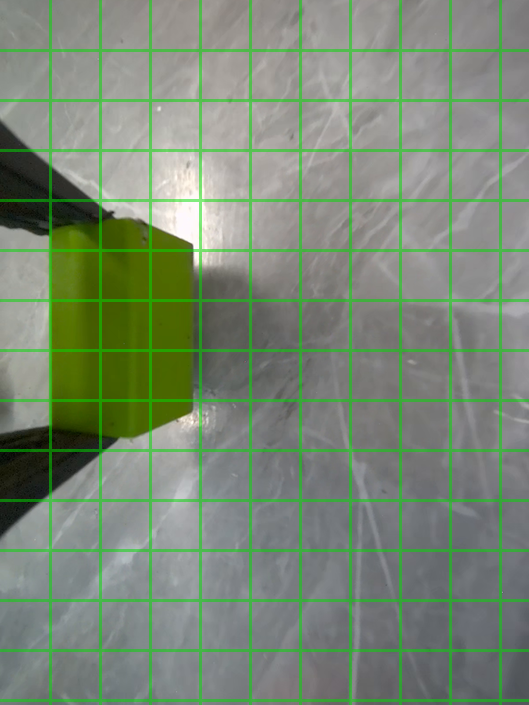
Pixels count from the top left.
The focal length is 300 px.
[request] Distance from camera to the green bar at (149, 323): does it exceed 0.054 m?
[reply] yes
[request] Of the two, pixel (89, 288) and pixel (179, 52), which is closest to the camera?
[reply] pixel (89, 288)
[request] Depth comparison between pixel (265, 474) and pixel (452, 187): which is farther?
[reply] pixel (265, 474)
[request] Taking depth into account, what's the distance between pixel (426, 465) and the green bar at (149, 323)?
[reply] 0.096 m
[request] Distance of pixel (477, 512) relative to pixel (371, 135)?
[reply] 0.133 m
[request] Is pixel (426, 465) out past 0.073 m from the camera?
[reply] yes
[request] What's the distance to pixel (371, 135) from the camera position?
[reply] 0.100 m
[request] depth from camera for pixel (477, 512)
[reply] 0.099 m
